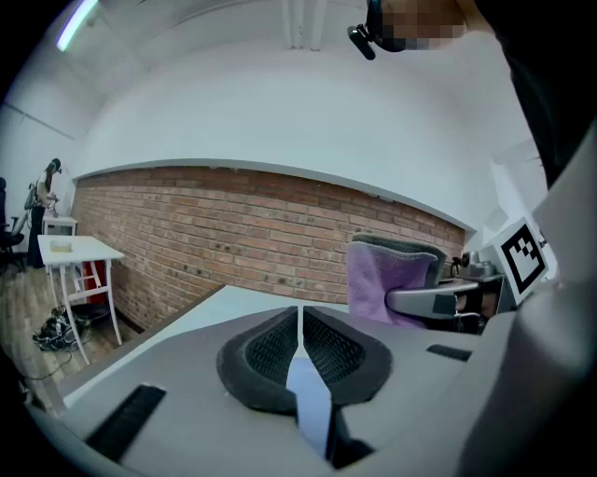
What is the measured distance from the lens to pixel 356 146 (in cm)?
65.2

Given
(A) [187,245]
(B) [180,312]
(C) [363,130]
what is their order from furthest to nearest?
(A) [187,245] > (C) [363,130] > (B) [180,312]

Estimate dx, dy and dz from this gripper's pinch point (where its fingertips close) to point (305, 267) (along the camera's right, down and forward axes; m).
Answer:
(0.030, 0.113, 0.650)

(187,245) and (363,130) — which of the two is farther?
(187,245)

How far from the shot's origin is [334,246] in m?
0.772

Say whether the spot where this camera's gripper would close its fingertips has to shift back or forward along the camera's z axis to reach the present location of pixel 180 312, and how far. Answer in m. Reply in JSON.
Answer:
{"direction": "forward", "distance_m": 0.261}

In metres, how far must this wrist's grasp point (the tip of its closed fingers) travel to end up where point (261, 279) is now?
0.694

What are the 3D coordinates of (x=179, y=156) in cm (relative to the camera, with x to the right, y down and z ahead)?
(-69.3, -47.7, 60.6)

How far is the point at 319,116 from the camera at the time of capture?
0.647 meters

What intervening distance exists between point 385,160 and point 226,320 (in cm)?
106.4

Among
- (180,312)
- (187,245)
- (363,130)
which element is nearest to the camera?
(180,312)

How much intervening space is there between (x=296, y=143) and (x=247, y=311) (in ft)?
2.686

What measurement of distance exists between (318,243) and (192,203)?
2.643 feet

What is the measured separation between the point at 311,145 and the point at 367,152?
315 millimetres

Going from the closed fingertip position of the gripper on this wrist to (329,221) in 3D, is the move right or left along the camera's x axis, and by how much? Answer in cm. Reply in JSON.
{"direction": "right", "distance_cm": 16.7}

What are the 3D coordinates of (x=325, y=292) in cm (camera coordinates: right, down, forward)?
(15.0, 30.9, 75.8)

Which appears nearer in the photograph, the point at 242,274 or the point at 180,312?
the point at 180,312

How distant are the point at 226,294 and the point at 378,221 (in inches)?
36.79

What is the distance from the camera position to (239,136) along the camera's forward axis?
2.052 feet

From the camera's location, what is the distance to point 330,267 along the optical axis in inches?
30.15

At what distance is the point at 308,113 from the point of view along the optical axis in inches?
25.41

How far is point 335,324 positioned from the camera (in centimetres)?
7.4

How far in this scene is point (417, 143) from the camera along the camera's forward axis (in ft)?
2.202

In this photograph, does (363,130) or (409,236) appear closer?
(363,130)

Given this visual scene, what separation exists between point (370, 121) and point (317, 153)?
0.451 metres

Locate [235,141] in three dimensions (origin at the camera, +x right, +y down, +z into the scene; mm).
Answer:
(-333, -512, 624)

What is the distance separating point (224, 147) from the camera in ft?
2.036
